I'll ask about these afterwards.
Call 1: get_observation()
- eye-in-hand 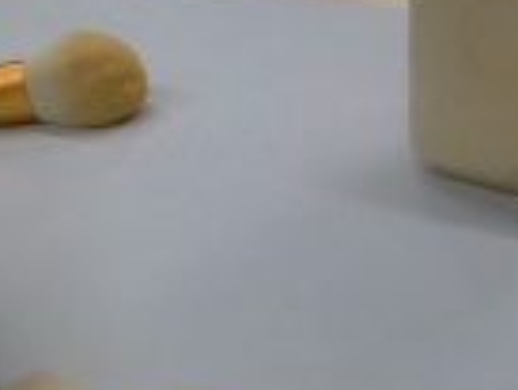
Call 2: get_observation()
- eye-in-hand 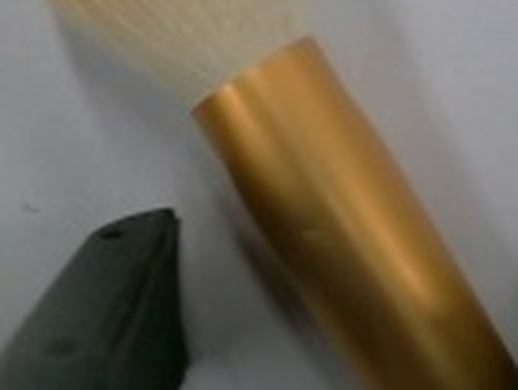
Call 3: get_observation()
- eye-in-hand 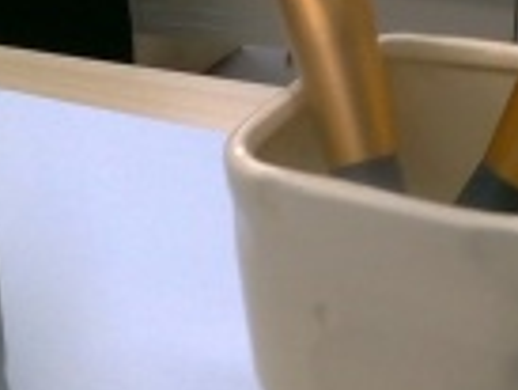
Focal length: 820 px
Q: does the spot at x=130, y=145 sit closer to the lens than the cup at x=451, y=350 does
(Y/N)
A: N
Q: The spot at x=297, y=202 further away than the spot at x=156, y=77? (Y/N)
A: N
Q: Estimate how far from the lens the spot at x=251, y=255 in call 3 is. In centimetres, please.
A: about 17.8 centimeters
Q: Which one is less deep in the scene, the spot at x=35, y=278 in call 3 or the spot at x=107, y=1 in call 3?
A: the spot at x=35, y=278 in call 3
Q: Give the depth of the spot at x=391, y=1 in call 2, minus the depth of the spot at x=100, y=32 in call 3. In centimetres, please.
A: -134.5 centimeters
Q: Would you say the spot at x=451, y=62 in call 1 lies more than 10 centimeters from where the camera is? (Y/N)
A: Y
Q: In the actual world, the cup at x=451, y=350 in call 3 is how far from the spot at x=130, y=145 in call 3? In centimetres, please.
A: about 29.5 centimeters
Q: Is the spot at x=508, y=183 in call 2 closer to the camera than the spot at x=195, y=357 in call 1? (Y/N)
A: Y
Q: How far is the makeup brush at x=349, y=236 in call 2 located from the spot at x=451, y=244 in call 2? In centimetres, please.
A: about 2.2 centimeters
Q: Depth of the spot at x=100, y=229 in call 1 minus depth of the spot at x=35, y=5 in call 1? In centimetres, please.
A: about -24.7 centimeters
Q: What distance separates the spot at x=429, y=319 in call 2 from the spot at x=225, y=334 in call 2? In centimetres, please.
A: about 3.0 centimeters
